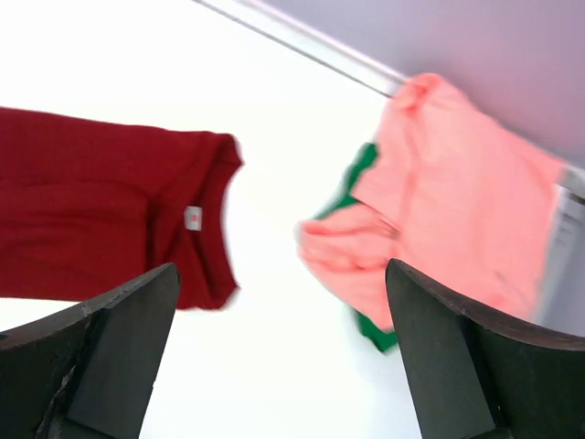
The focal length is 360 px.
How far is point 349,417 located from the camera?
399 millimetres

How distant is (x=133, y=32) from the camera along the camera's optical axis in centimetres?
39.8

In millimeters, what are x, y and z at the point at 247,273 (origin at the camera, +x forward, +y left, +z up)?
(396, 51, -56)

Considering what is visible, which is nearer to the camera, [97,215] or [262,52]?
[97,215]

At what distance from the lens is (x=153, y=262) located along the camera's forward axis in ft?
1.234

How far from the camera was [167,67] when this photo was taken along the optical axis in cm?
40.0

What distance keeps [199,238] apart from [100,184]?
0.116m

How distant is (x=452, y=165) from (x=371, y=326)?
0.610 ft

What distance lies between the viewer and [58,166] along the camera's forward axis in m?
0.372

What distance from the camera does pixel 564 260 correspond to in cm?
46.4

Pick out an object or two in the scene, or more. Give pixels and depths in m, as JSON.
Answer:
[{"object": "green fabric", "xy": [375, 334], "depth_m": 0.382}, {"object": "pink shirt", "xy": [439, 230], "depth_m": 0.349}]

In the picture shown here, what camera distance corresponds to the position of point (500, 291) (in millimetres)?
354

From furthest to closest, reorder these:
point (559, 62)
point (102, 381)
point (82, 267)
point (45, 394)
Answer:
point (82, 267) > point (559, 62) > point (102, 381) > point (45, 394)

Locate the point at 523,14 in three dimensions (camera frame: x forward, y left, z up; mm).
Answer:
(278, -178, 162)

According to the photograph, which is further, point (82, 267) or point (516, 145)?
point (516, 145)

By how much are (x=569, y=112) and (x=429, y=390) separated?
0.386m

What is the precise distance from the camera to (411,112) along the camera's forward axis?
38.5 cm

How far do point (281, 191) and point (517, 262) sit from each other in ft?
0.880
